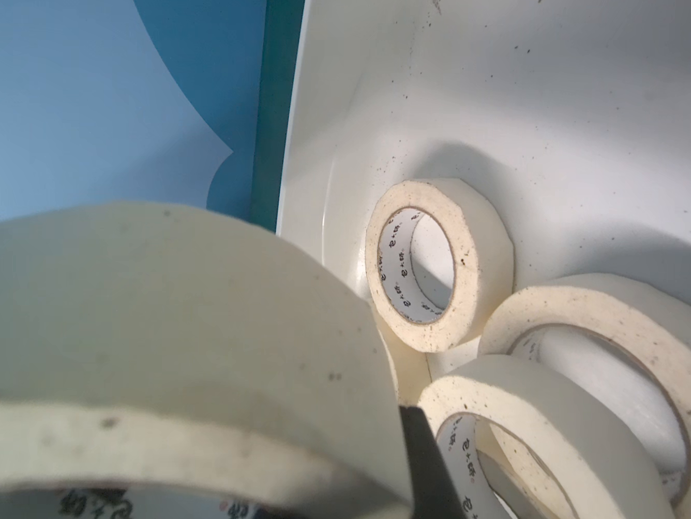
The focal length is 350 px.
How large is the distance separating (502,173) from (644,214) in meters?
0.077

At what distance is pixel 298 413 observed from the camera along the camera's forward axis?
0.201 ft

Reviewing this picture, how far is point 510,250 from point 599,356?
71 mm

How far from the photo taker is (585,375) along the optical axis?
0.200m

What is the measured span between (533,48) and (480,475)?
0.237m

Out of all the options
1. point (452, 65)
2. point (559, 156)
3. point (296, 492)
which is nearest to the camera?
point (296, 492)

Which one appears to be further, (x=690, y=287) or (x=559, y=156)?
(x=559, y=156)

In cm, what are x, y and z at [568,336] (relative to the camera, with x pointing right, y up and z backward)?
(12.9, -4.1, -20.5)

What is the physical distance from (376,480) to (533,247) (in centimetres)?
19.3

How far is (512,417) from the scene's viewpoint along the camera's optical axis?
161mm

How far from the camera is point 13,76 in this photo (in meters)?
0.361

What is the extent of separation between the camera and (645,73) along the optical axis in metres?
0.162

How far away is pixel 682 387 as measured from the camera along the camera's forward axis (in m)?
0.140

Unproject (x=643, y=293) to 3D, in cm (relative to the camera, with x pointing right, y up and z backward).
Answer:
(13.3, -1.4, -15.7)

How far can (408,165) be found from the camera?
0.956ft

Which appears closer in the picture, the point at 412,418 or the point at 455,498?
the point at 455,498

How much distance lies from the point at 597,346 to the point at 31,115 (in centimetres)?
57.2

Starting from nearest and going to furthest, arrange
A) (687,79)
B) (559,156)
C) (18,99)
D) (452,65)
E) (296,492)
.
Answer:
(296,492)
(687,79)
(559,156)
(452,65)
(18,99)

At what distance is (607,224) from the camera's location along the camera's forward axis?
182mm

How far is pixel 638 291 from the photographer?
158mm

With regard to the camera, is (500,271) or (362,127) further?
(362,127)

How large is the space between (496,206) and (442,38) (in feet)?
0.401

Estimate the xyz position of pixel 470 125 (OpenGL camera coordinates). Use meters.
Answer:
(0.087, 0.087, -0.239)
